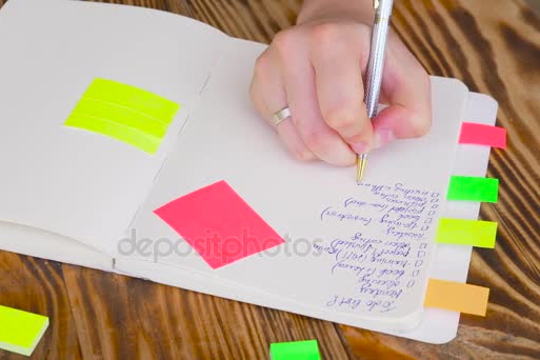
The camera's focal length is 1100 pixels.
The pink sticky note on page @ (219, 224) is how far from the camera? 51.3cm
